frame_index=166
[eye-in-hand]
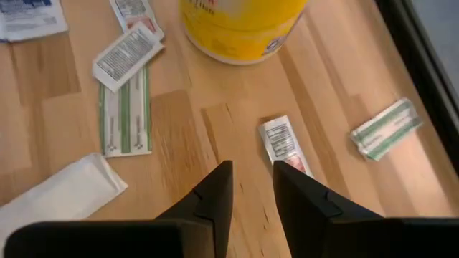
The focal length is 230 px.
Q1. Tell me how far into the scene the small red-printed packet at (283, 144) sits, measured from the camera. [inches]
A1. About 8.4 inches

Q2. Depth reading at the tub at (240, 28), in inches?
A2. About 6.5 inches

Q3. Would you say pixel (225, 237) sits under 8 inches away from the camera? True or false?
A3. True

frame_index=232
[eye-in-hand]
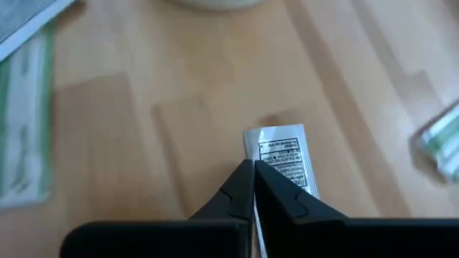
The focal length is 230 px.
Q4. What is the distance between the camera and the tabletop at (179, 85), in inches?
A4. About 4.1 inches

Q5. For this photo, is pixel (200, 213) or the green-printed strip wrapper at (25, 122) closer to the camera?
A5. Pixel (200, 213)

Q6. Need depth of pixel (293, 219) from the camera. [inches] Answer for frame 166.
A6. About 3.1 inches

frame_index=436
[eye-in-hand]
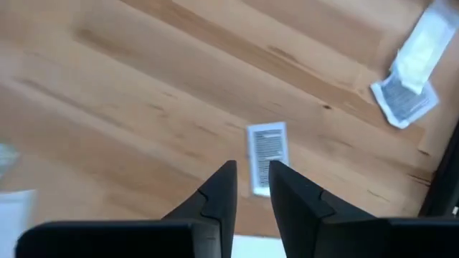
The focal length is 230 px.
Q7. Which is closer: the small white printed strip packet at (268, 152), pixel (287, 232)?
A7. Pixel (287, 232)

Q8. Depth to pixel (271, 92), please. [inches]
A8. About 7.8 inches

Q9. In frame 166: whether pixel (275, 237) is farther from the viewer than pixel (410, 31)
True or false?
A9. False

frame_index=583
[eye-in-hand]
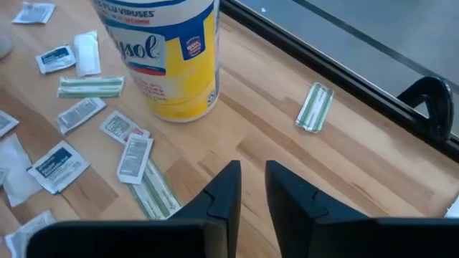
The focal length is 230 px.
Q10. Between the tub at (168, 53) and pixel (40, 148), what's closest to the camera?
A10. The tub at (168, 53)

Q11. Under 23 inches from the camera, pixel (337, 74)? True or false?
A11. True

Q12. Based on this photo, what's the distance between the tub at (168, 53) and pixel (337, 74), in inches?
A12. About 10.2 inches

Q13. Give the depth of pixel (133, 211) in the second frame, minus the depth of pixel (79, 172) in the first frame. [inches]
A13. -3.2 inches

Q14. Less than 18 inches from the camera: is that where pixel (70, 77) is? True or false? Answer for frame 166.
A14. True

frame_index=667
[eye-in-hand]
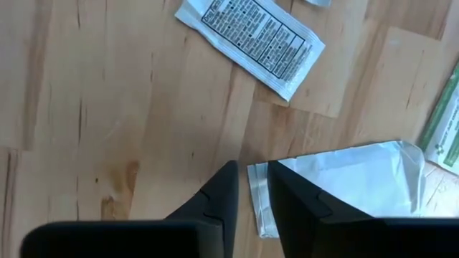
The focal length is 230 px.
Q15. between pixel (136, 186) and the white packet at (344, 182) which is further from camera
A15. The white packet at (344, 182)

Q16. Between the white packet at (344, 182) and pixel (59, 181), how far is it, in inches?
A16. About 5.3 inches

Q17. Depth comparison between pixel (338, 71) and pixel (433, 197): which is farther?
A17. Pixel (433, 197)

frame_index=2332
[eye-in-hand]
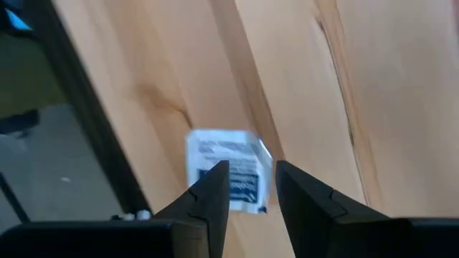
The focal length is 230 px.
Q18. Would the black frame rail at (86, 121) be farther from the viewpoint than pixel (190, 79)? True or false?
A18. True

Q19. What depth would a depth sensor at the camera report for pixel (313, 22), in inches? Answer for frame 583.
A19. About 71.4 inches

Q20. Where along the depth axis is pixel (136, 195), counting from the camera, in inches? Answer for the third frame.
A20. About 7.3 inches

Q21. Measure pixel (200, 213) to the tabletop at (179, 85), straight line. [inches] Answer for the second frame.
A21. About 2.5 inches

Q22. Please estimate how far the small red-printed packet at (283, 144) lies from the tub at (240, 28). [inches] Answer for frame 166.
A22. About 4.1 inches

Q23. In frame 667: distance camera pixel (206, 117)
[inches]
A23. About 4.1 inches

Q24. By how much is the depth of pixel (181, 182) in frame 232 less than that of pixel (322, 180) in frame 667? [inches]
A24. 0.8 inches

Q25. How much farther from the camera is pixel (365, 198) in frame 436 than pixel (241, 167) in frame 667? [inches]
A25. 4.0 inches

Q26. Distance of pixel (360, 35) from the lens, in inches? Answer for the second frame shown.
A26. About 5.0 inches

